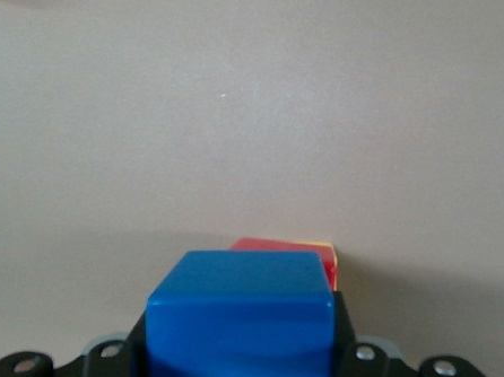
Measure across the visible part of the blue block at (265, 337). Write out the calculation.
Actual size ≈ 5.2 cm
Edges: (147, 337), (332, 337)
Size in pixels = 332 − 147 = 185 px
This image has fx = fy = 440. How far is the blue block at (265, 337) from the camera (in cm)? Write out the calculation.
Distance = focal length × actual size ÷ size in pixels = 440 × 5.2 ÷ 185 = 12.4 cm
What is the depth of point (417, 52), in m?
0.277
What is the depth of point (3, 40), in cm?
29.7
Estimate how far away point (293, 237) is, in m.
0.276
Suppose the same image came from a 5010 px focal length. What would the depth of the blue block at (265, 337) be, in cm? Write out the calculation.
Distance = focal length × actual size ÷ size in pixels = 5010 × 5.2 ÷ 185 = 140.8 cm
